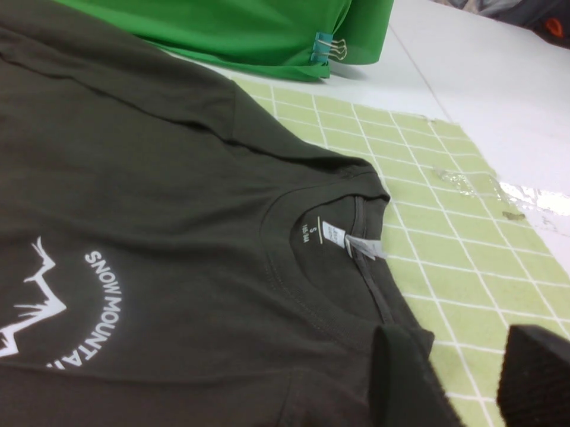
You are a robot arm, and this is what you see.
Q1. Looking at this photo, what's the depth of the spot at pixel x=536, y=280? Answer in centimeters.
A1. 43.9 cm

